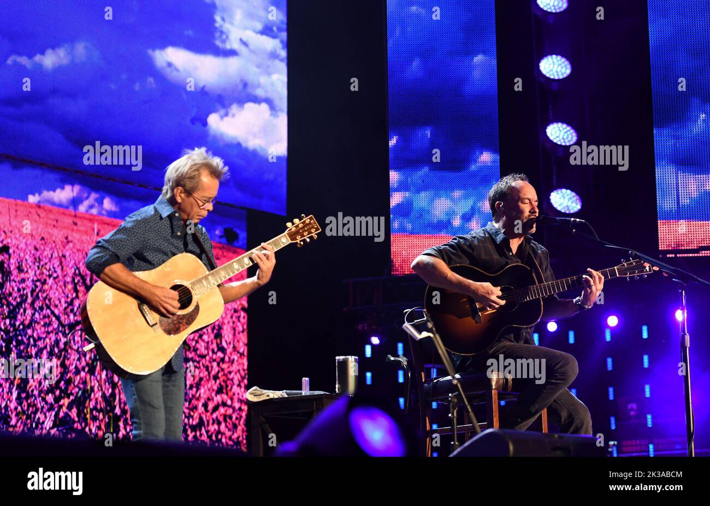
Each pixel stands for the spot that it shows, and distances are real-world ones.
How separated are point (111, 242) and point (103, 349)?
505mm

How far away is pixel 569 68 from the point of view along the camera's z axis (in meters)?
6.39

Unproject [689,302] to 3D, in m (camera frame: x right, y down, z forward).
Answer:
(3.00, 0.44, 6.77)

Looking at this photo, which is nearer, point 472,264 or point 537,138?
point 472,264

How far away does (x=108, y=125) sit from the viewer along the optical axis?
6457mm

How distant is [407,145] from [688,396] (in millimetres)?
3467

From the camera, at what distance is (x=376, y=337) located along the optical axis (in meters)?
8.12

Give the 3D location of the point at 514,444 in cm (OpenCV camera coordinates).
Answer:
(54, 65, 258)

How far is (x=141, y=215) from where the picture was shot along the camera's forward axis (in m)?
3.69

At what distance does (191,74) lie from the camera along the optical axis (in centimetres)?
714

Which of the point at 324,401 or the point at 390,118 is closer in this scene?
the point at 324,401

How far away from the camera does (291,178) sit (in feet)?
25.8

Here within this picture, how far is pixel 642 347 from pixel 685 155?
180 cm

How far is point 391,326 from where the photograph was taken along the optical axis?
8.16 metres

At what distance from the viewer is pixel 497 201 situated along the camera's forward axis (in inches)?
185

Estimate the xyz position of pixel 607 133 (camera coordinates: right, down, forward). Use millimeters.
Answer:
(2126, -1009, 6363)

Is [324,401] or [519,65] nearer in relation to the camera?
[324,401]

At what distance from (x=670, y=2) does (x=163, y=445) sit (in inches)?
232

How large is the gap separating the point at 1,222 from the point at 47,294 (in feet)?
2.22

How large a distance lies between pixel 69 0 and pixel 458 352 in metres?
4.38

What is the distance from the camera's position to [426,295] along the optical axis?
435 centimetres
